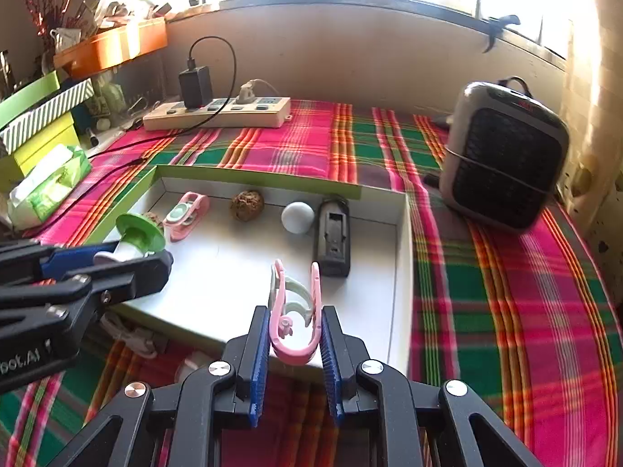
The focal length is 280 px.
(1) For someone facing the camera, would it be right to tell them the egg at <297, 217> is on their right compared to the pink clip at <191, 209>? Answer in JSON.
Solution: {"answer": "no"}
(2) If the image were rotated 180 degrees, which side of the pink clip would the egg at <297, 217> be on, right or left? Answer in JSON.
Solution: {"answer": "left"}
(3) Which of the power strip or the egg at <297, 217> would a wiper moving downward from the image's top border reach sooner? Answer in JSON.
Solution: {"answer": "the power strip"}
(4) Advising a photographer using on-camera flash on two matching objects: which risks being overexposed, the egg at <297, 217> or the power strip? Answer in JSON.
Solution: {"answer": "the egg"}
(5) If a gradient fades the image to black at its top edge, which of the power strip or the pink clip would be dimmed more? Answer in JSON.
Solution: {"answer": "the power strip"}
